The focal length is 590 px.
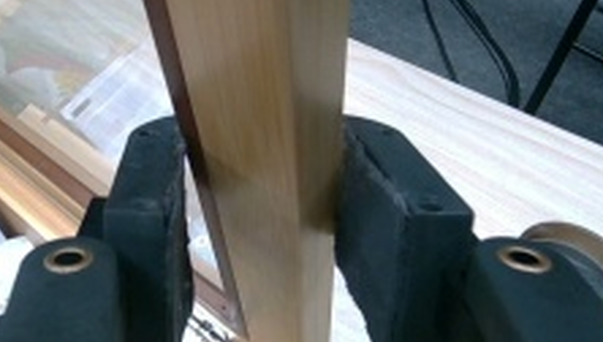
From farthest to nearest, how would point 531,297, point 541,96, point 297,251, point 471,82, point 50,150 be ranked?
point 471,82, point 541,96, point 50,150, point 297,251, point 531,297

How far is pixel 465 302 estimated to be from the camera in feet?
0.25

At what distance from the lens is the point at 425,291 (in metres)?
0.08

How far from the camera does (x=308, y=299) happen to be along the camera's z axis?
11.6 cm

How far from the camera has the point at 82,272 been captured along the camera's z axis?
6.4 cm

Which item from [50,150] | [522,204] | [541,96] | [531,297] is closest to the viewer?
[531,297]

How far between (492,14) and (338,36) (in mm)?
1538

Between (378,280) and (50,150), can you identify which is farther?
(50,150)

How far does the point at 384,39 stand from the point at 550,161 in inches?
44.07

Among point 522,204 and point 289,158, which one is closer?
point 289,158

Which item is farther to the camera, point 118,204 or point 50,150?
point 50,150

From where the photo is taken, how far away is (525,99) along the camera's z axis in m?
1.31

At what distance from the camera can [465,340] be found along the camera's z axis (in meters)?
0.08

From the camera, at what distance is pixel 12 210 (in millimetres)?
212

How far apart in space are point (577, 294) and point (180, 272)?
4.7cm

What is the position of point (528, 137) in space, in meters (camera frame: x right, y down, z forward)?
(0.126, -0.020, 0.355)

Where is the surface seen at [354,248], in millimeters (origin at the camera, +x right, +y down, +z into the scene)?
(8, 12, 94)

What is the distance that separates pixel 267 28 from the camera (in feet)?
0.21

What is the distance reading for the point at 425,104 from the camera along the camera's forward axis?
368mm

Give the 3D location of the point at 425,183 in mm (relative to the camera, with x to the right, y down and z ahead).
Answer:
(16, 1, 83)

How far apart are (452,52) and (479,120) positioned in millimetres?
1087

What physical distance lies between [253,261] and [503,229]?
22.9cm

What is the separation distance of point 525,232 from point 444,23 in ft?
4.06
